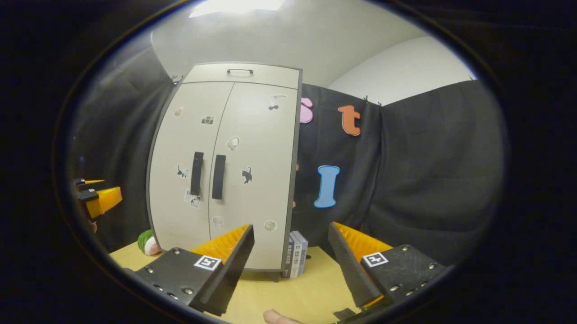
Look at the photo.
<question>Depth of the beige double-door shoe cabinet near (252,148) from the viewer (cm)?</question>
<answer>~44.5 centimeters</answer>
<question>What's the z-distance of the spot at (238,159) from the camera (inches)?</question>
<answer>~17.3 inches</answer>
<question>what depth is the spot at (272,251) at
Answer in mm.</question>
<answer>~446 millimeters</answer>
